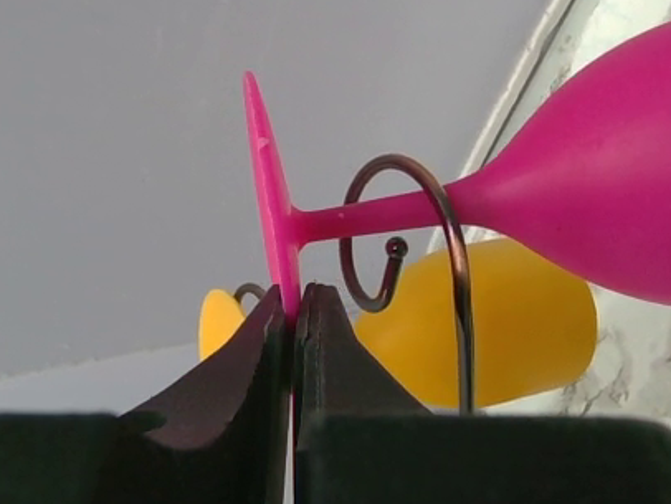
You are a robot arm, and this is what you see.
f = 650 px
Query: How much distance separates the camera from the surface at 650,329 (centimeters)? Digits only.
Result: 47.8
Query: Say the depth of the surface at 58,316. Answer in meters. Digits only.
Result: 0.563
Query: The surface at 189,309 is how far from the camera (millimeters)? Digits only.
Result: 634
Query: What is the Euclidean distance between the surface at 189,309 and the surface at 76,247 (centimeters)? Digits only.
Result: 14.5
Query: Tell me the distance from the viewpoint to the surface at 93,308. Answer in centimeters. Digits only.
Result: 57.5
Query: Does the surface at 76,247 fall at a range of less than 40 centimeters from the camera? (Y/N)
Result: N
